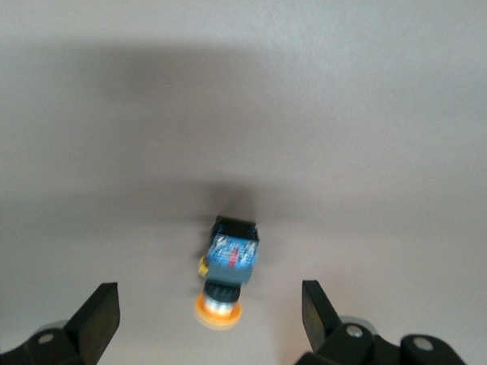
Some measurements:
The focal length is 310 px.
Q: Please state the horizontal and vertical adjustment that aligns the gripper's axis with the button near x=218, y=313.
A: 0.2 centimeters right, 5.7 centimeters down
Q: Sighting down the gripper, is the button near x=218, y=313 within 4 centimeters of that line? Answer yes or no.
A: no
